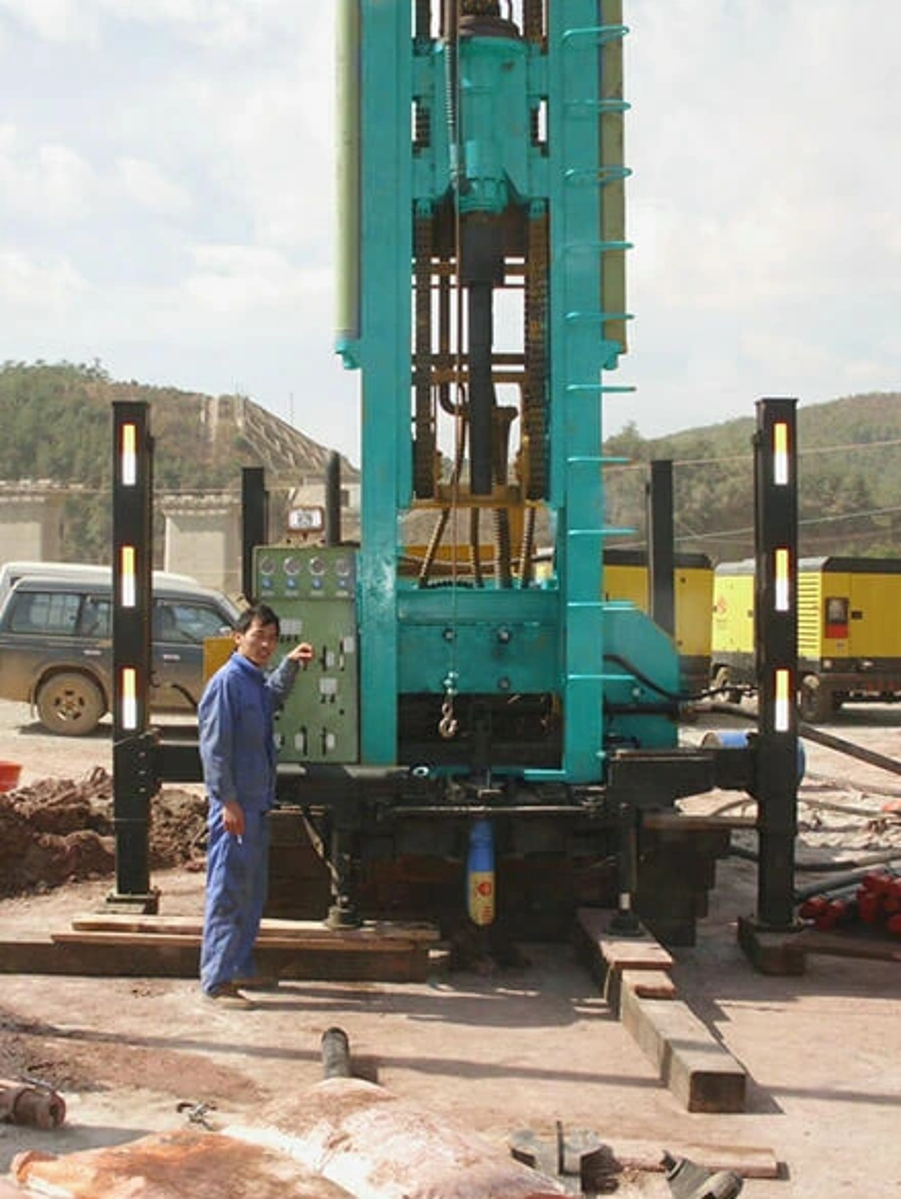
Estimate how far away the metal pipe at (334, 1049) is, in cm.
550.0
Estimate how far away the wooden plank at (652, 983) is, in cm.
660.0
